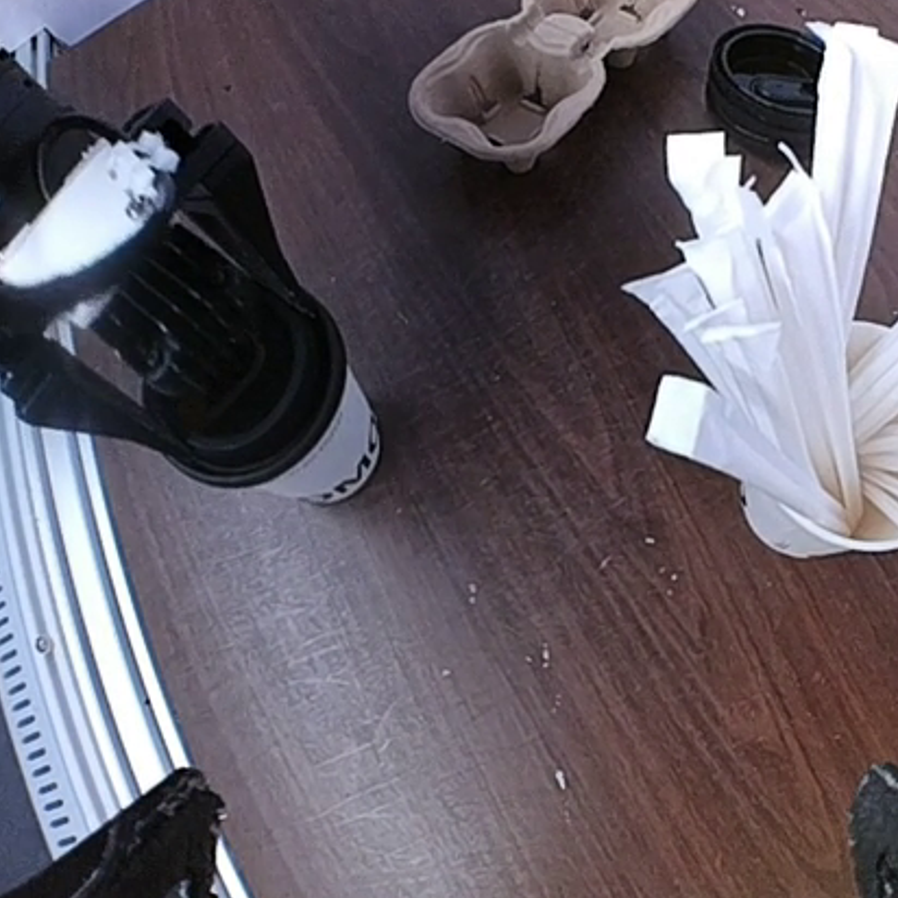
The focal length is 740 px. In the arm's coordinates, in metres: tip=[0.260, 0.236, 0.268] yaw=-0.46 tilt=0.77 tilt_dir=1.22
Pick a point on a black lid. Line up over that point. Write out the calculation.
Black lid: pixel (763, 73)
Spot straight below the gripper: (593, 727)
Error right in the picture ≈ 0.125 m
Error up in the picture ≈ 0.365 m
Picture right, in the arm's axes = (cos(yaw), sin(yaw)) = (cos(-0.46), sin(-0.46)) = (0.896, -0.444)
Picture up, in the arm's axes = (-sin(yaw), cos(yaw)) = (0.444, 0.896)
Move = error right × picture right + error up × picture up = 0.125 × (0.896, -0.444) + 0.365 × (0.444, 0.896) = (0.274, 0.272) m
Target = tip + move = (0.260, 0.236) + (0.274, 0.272) = (0.534, 0.508) m
Distance to move = √(0.274² + 0.272²) = 0.386 m
Already lined up (within 0.02 m)? 0.386 ≥ 0.02, so no
